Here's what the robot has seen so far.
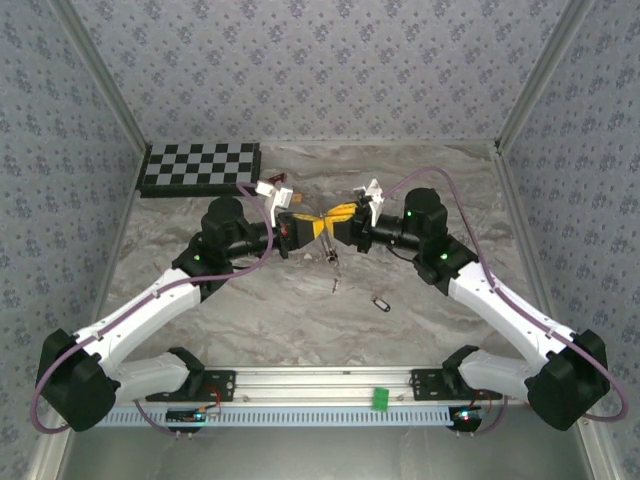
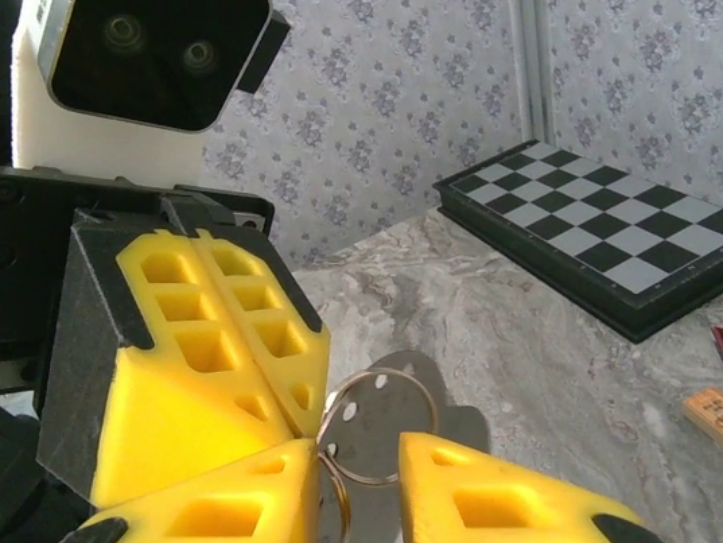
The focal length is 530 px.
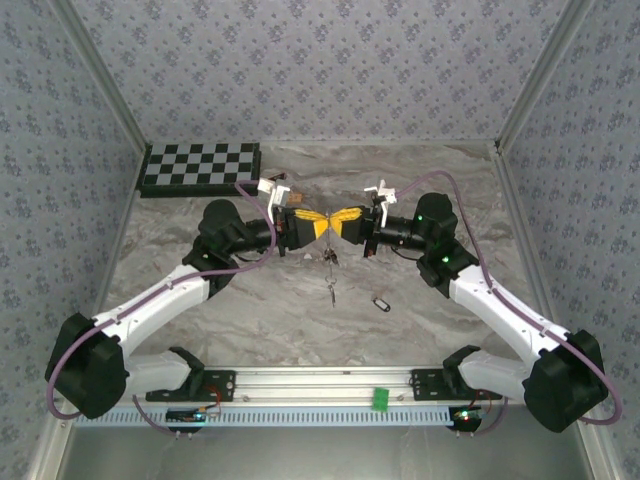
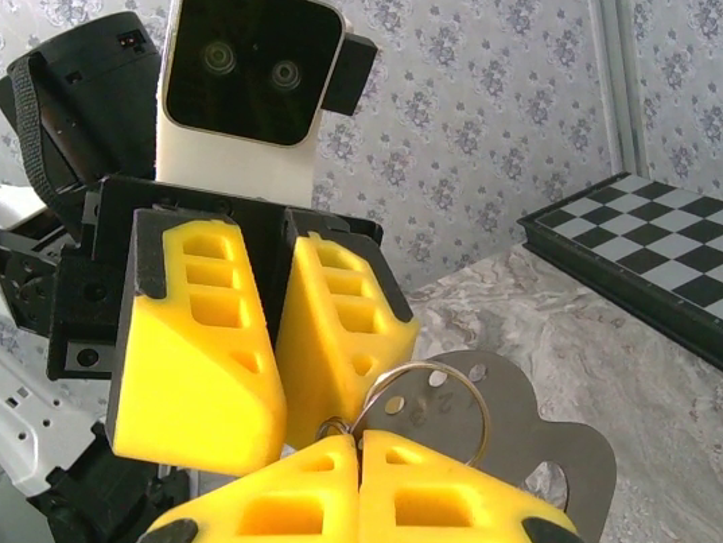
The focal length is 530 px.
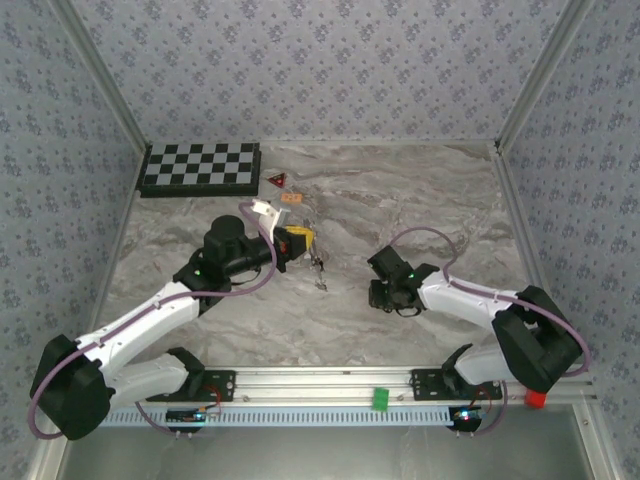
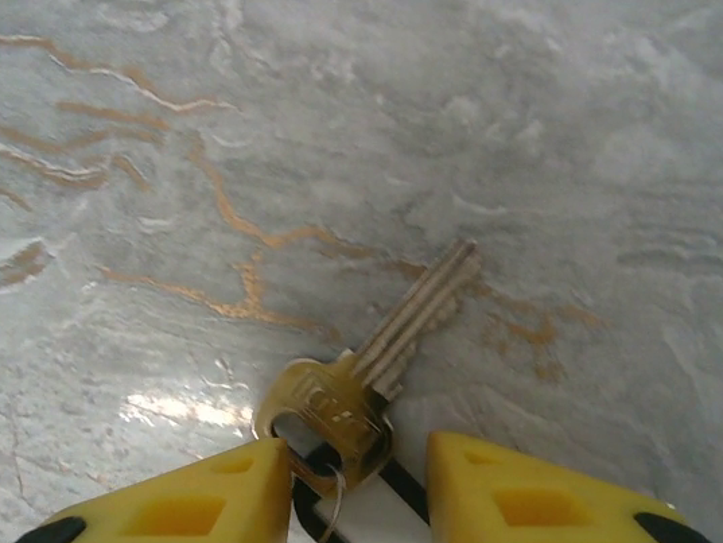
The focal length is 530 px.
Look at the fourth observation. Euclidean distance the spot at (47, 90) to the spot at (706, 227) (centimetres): 63.7
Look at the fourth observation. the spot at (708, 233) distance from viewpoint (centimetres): 57.4
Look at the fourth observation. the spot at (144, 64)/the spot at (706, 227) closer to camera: spot at (144, 64)
